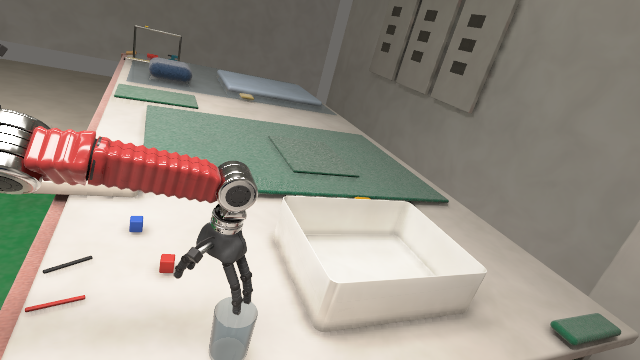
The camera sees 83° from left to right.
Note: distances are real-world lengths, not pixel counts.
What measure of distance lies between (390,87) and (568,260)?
2883mm

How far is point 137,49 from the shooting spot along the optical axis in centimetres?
709.4

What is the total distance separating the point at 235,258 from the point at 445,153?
11.319 ft

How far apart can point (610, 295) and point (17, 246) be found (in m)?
3.245

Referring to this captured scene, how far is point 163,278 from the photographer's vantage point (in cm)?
105.3

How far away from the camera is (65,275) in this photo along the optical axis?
38.30 inches

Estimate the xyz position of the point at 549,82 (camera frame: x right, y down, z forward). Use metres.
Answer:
(1.802, -0.765, 2.831)

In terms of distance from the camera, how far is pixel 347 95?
5.707 meters

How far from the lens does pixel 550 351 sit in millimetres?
1193

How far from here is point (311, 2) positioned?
25.925ft

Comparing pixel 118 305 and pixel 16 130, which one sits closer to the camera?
pixel 16 130

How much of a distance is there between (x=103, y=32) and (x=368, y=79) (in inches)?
204.35

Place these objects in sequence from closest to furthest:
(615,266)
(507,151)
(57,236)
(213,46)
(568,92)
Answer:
(57,236), (615,266), (568,92), (507,151), (213,46)

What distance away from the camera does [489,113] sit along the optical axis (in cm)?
331.0

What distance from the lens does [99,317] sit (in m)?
0.883

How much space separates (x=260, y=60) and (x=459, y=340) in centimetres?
782.0

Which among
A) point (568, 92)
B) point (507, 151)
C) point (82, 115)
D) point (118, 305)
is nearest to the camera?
point (118, 305)

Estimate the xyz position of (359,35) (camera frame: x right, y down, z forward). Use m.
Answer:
(0.602, -2.201, 5.493)

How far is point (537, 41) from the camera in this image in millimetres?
2941

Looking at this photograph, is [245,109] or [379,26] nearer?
[245,109]

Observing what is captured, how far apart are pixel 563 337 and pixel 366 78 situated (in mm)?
4478

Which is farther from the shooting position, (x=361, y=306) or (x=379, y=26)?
(x=379, y=26)

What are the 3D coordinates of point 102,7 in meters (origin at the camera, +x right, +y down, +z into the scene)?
(-3.979, -3.156, 6.597)
